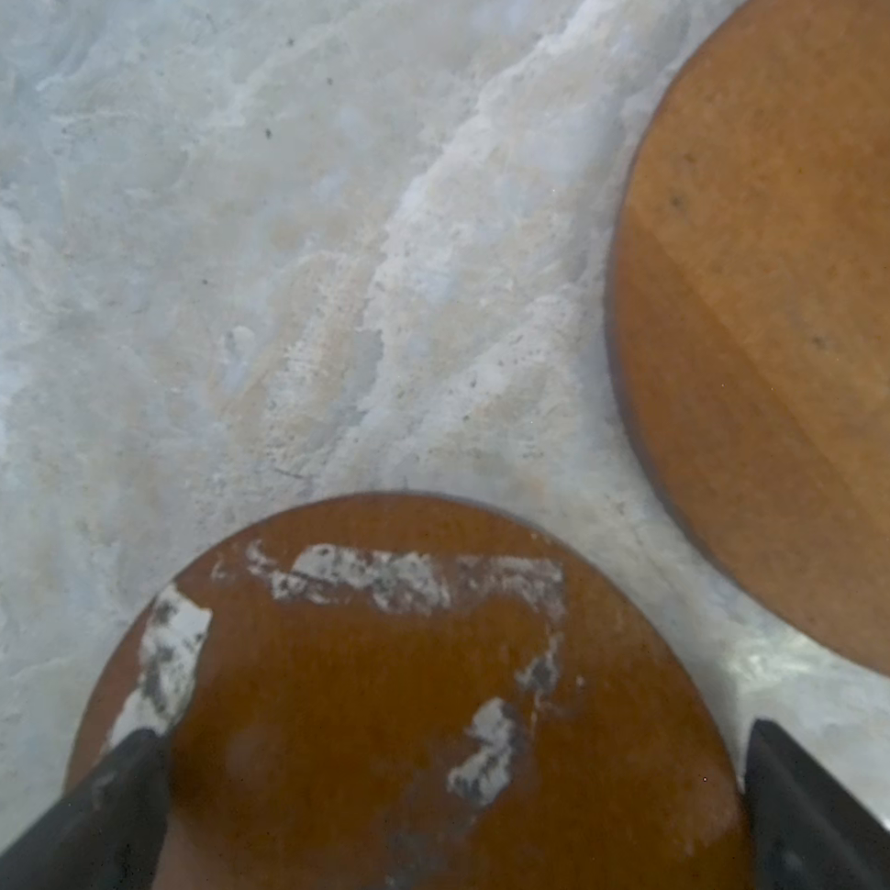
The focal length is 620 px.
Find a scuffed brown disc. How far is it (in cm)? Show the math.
Pixel: (331, 839)
Opposite edges: (184, 720), (709, 717)
Size in the image = √((709 - 184)² + (720 - 717)²) = 525 px
Real size ≈ 7.9 cm
Depth = focal length · real size / size in the image = 620 · 7.9 / 525 = 9.3 cm
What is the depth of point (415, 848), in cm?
9.0
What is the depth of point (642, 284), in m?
0.10
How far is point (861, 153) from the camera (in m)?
0.10
